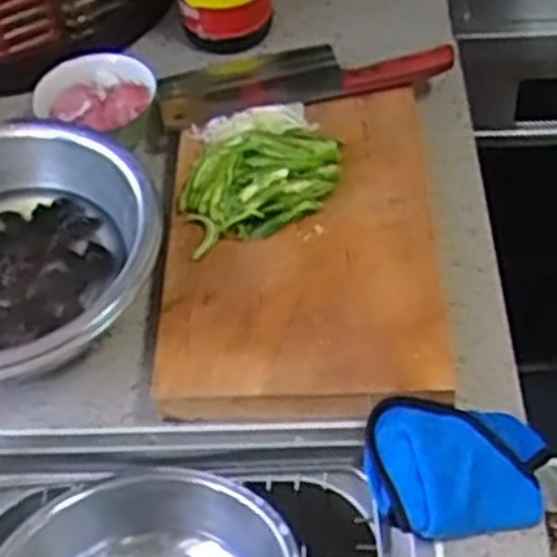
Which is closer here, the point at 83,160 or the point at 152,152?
the point at 83,160

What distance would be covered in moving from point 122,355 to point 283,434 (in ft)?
0.55

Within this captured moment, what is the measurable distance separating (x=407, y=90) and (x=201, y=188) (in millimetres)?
245

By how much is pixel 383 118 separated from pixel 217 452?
0.38m

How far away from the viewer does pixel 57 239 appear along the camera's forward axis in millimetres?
851

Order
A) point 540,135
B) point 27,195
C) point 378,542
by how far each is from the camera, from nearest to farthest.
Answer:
point 378,542 → point 27,195 → point 540,135

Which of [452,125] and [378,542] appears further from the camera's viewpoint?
[452,125]

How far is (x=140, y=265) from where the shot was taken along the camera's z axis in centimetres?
82.1

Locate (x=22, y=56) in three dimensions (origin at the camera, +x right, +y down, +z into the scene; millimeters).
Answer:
(-280, -244, 1004)

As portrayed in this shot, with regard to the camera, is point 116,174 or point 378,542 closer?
point 378,542

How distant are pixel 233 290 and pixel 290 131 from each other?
19.3 cm

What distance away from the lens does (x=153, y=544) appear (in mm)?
722

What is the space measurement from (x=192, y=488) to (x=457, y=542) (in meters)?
0.21

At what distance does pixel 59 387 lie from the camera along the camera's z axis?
0.80 meters

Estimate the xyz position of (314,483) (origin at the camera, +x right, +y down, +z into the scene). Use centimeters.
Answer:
(2.9, 16.4, 74.1)

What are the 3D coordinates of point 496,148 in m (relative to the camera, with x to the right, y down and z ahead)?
(0.289, -0.172, 1.206)

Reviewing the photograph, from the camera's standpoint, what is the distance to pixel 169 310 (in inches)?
31.22

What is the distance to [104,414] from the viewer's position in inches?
30.33

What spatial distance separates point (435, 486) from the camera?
2.262 feet

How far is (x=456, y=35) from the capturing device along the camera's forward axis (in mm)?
1052

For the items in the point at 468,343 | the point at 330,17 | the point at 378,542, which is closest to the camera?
the point at 378,542

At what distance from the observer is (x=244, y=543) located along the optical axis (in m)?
0.71

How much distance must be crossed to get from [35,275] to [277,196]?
23.0 centimetres
